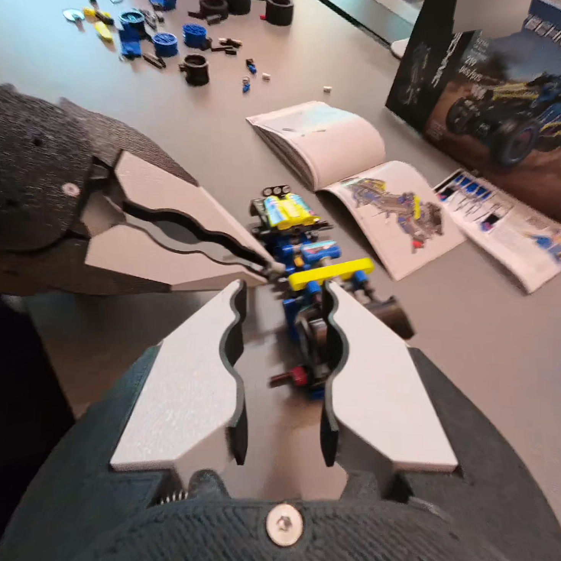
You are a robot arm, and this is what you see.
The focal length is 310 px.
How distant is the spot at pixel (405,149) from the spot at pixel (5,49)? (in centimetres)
About 49.4 cm, straight-line.

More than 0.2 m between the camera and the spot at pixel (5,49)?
Yes.

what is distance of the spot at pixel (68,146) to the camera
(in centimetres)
Close to 15.5 cm.

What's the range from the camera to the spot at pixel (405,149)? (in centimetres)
The camera is 39.3 cm from the spot at pixel (405,149).

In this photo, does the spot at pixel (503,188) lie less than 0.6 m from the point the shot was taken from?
Yes.

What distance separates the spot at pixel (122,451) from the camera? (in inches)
2.4 in.

